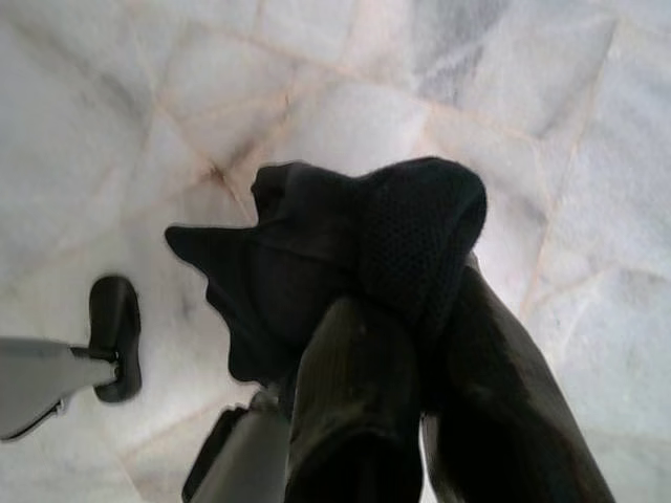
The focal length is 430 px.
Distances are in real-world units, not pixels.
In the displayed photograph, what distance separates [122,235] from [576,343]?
2.509 feet

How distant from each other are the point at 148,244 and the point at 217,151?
0.18 meters

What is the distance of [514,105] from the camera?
68.5 centimetres

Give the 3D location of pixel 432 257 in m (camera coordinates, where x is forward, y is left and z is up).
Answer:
(0.063, -0.015, -0.002)

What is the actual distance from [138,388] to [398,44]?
0.67 meters

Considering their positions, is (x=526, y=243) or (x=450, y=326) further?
(x=526, y=243)

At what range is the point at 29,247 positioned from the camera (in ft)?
2.06

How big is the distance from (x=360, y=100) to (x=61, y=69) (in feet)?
1.47

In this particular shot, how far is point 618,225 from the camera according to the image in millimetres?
707

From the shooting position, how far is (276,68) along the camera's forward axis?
0.65 m

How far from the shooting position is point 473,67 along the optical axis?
0.68 m

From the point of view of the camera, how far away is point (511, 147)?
686mm

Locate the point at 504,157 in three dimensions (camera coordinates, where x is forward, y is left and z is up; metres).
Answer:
(0.685, -0.279, 0.146)

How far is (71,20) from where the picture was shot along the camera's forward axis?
0.62 meters

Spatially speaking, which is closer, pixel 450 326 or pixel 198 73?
pixel 450 326

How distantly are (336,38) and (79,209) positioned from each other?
1.545 ft

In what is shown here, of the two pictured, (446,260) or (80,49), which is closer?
(446,260)

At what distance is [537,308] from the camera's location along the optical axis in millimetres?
701

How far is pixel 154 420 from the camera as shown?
65.0 cm

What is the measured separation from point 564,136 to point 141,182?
0.68m

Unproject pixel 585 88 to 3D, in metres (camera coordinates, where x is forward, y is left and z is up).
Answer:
(0.695, -0.419, 0.264)
